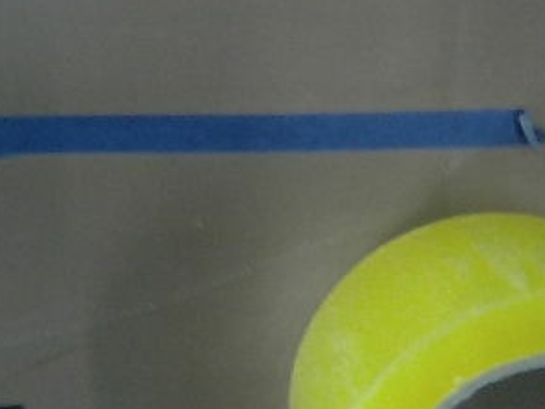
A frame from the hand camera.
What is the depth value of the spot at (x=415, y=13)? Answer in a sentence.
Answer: The depth of the spot at (x=415, y=13) is 21.3 centimeters.
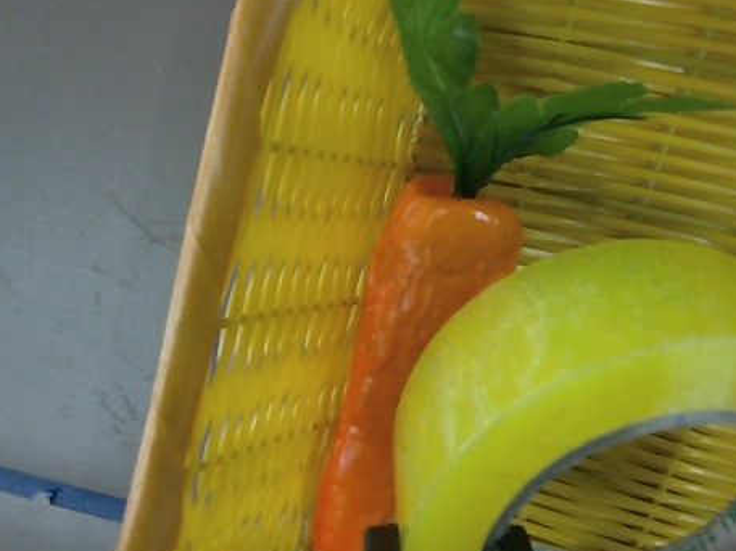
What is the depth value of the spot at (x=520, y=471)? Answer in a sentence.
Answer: The depth of the spot at (x=520, y=471) is 13.2 centimeters.
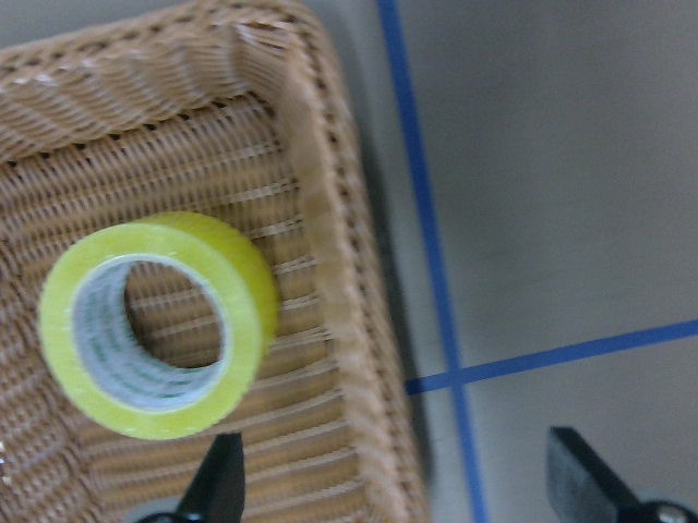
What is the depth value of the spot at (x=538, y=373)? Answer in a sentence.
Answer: The depth of the spot at (x=538, y=373) is 31.4 centimeters.
